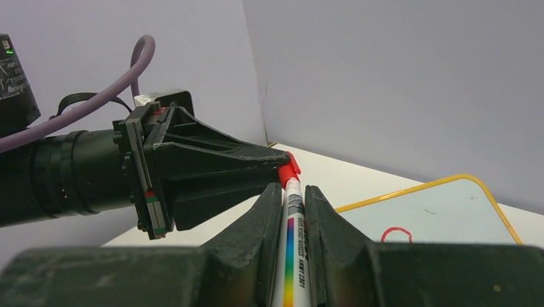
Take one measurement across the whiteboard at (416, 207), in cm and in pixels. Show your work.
Actual size ≈ 18.0 cm
Edges: (342, 207), (500, 209)
Size in pixels = √((500 - 342)² + (209 - 207)²) = 158 px
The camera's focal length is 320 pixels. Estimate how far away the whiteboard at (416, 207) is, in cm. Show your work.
Depth = focal length × actual size / size in pixels = 320 × 18.0 / 158 = 36.5 cm
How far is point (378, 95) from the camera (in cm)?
68.6
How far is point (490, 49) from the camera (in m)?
0.52
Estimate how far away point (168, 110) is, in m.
0.26
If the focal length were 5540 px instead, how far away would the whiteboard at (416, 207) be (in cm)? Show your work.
Depth = focal length × actual size / size in pixels = 5540 × 18.0 / 158 = 631.1 cm
